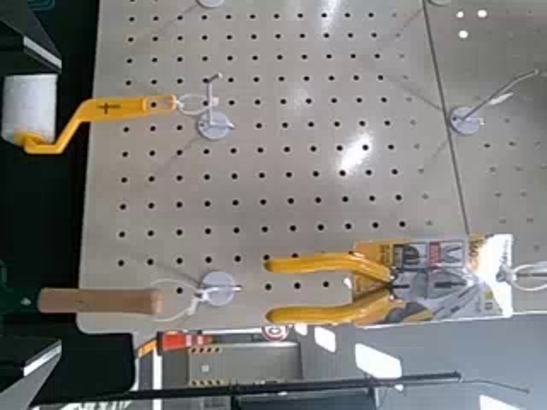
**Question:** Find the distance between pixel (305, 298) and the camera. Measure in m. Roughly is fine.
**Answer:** 0.37

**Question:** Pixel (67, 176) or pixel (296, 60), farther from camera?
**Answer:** pixel (296, 60)

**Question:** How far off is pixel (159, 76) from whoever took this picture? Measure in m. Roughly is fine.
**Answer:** 0.41

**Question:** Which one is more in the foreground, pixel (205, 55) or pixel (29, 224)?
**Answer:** pixel (29, 224)

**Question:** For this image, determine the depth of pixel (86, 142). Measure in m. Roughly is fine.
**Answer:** 0.39

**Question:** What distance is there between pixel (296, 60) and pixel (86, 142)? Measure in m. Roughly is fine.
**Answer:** 0.26

